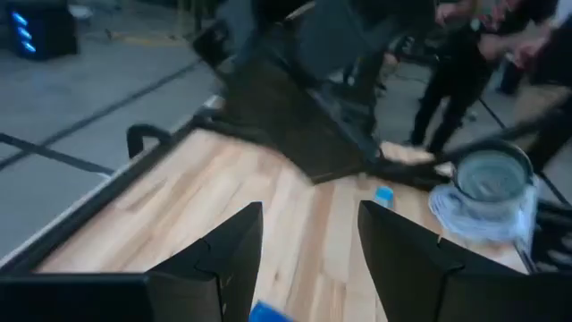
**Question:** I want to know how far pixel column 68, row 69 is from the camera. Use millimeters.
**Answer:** 2770mm

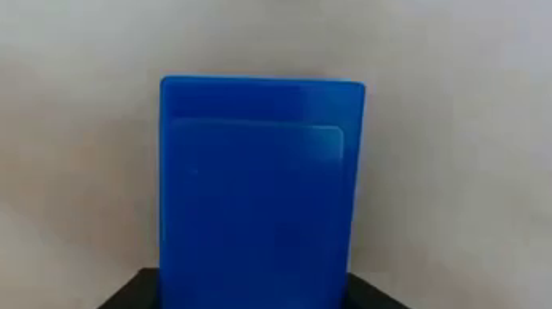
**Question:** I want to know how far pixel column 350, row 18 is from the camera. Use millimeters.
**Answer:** 103mm

